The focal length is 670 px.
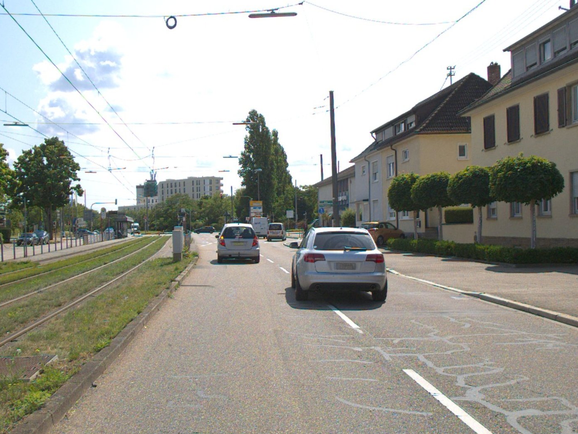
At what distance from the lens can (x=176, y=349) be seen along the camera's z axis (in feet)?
27.5

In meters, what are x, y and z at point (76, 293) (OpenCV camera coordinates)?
(-5.09, 1.74, 15.82)

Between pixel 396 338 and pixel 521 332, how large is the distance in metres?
1.92

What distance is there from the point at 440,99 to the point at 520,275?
97.5 feet

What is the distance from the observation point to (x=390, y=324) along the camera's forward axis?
1069cm

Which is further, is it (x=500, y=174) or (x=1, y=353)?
(x=500, y=174)

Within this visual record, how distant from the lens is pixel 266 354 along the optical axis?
8097 mm

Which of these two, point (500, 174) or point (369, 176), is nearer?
point (500, 174)

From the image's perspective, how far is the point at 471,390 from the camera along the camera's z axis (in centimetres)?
650

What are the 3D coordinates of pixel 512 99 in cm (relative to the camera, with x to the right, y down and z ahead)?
(974, -487, 2990)

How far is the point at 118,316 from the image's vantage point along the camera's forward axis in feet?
36.2

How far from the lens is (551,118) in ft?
87.4

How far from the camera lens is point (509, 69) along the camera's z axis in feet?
111

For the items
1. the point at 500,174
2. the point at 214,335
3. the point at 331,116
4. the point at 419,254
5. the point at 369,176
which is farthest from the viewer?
the point at 369,176

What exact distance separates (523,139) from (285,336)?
2246 cm

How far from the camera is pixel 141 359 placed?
7.66m

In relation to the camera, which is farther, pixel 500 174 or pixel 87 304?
pixel 500 174

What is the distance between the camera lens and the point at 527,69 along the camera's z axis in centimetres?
3026

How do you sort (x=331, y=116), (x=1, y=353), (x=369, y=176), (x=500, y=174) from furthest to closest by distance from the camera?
(x=369, y=176)
(x=331, y=116)
(x=500, y=174)
(x=1, y=353)

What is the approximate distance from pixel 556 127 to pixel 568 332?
18.2m

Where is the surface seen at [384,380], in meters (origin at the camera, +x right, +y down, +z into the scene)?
(0.95, 1.56, 6.80)

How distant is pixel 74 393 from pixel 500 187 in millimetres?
19852

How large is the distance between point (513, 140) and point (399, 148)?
1717 centimetres
